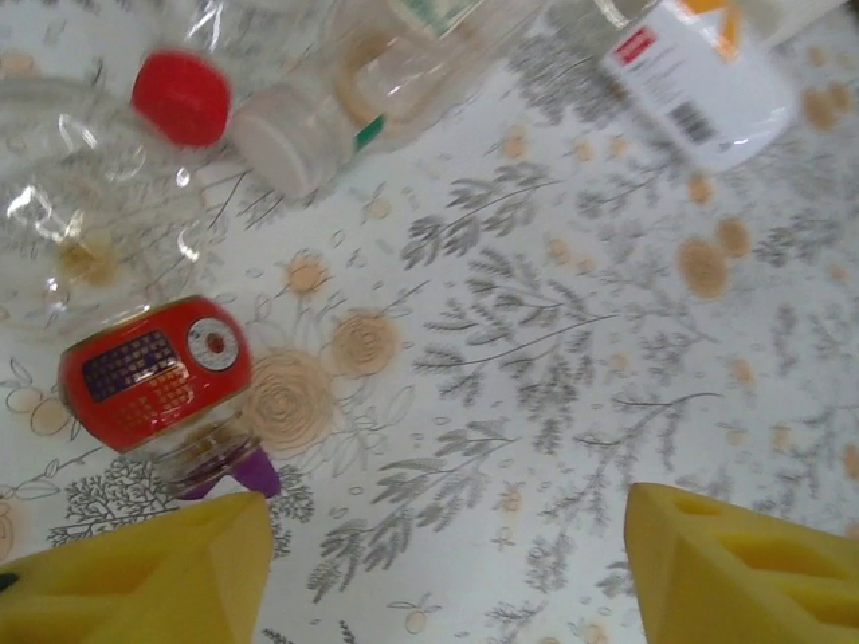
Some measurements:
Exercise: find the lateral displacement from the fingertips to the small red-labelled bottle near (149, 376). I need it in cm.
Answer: Roughly 8.2 centimetres left for the small red-labelled bottle near (149, 376).
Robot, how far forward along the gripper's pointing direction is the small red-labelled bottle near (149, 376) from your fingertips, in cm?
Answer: It's 5.5 centimetres.
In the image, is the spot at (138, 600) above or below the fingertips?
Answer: The spot at (138, 600) appears below the fingertips in the image.
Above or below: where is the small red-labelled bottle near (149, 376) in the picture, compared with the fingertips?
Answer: The small red-labelled bottle near (149, 376) appears above the fingertips in the picture.
